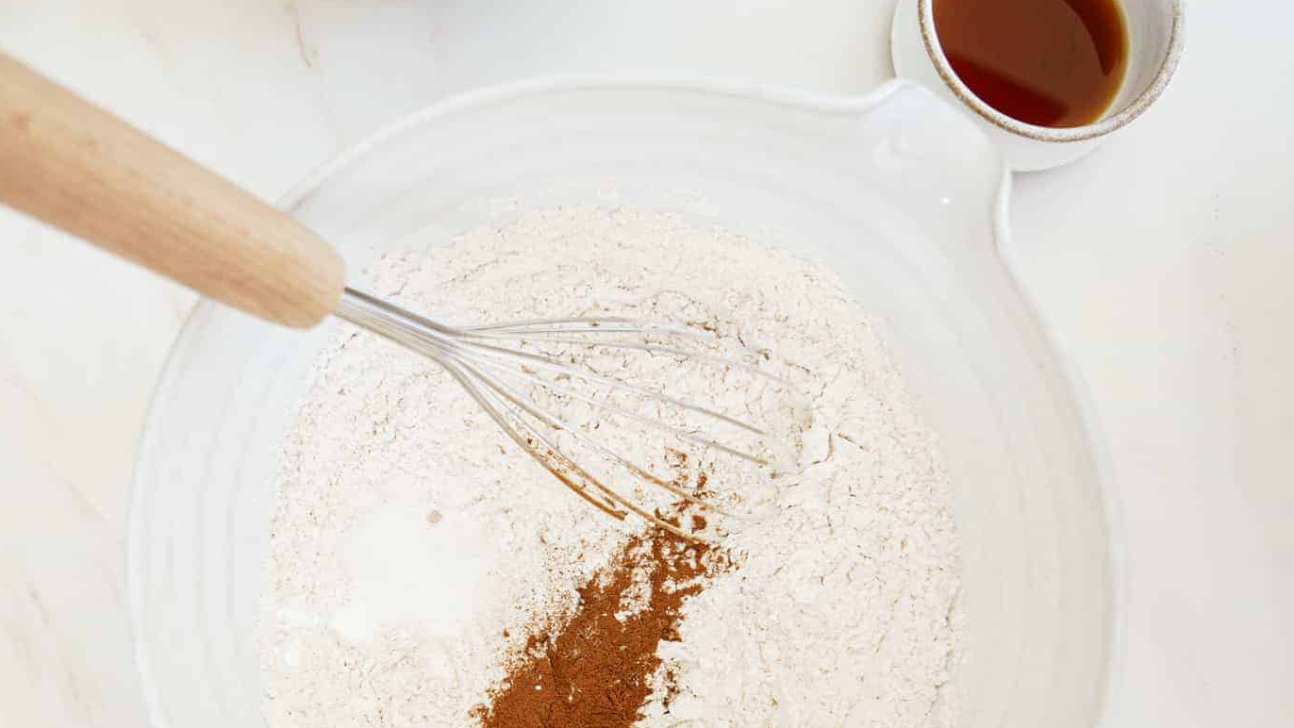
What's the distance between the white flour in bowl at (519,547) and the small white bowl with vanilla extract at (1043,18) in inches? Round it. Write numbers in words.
Nine inches.

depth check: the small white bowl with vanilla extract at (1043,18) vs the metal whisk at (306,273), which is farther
The small white bowl with vanilla extract.

